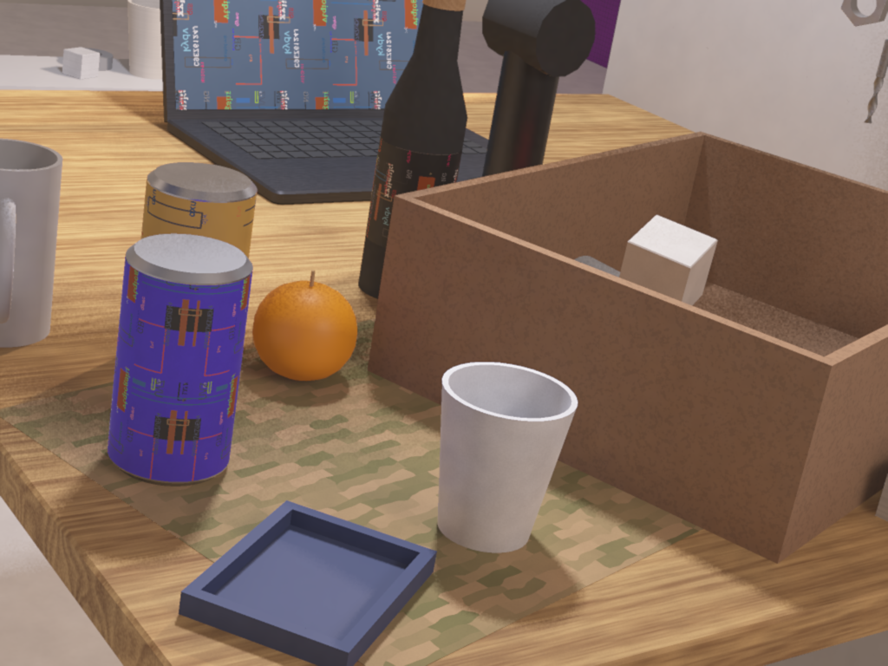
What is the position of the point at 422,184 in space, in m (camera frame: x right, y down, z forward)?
(-0.015, -0.106, 1.108)

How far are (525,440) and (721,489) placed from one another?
0.480 ft

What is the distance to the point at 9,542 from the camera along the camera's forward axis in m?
2.126

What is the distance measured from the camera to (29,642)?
1.922m

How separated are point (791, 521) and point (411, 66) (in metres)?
0.435

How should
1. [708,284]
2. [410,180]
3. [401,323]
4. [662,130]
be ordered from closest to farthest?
[401,323] < [410,180] < [708,284] < [662,130]

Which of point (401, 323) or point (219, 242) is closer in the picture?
point (219, 242)

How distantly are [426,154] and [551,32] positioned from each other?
215 mm

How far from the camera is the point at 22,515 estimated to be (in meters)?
0.822

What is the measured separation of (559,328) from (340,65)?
71.7 cm

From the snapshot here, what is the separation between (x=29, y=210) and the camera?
934 millimetres

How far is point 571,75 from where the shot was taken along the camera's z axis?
18.598 feet

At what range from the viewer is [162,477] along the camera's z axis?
2.703 feet

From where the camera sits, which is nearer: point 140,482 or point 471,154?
point 140,482

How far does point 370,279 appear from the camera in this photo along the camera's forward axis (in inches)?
45.02

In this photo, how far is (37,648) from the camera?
1.913 m

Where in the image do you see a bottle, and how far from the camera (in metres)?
(418, 129), 1.093 metres

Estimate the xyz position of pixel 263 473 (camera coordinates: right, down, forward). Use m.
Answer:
(-0.100, 0.077, 0.862)
